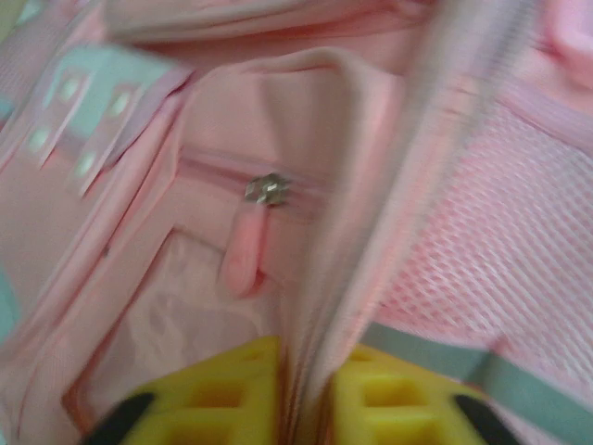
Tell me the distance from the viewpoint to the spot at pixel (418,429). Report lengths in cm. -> 5.9 cm
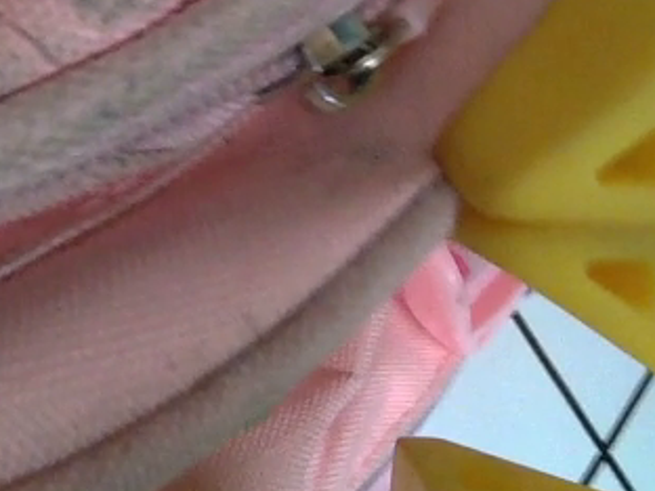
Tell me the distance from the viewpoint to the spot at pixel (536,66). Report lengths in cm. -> 8.4 cm
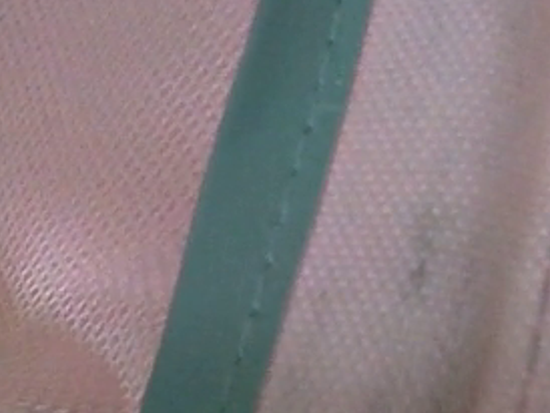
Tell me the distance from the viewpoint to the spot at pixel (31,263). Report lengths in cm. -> 10.7 cm
